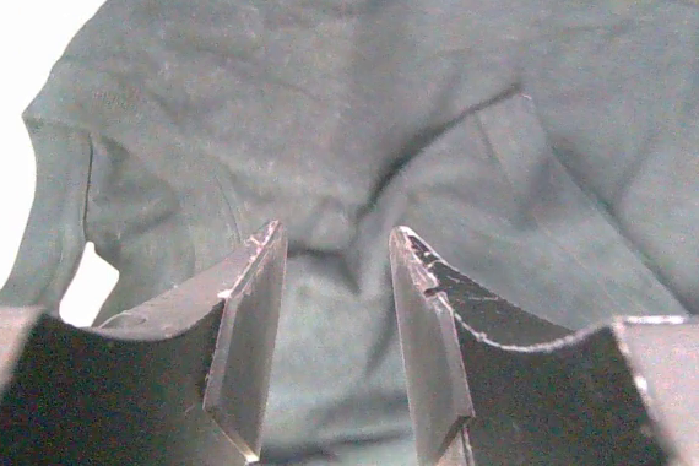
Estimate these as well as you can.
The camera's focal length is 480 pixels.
[request] How far does the arm still need to advance before the fingertips are even with the black fabric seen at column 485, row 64?
[reply] 0.081 m
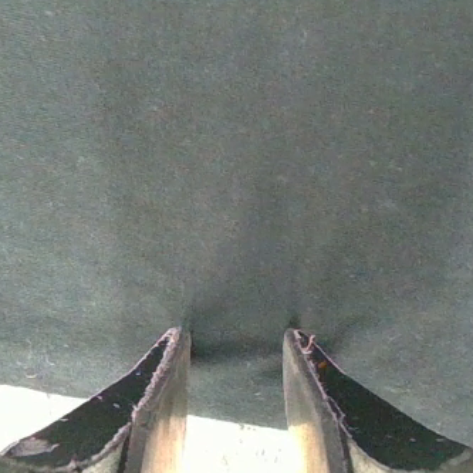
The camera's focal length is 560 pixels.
[request] How far does the arm still need to advance before the fingertips are even with the black fabric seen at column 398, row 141?
[reply] 0.022 m
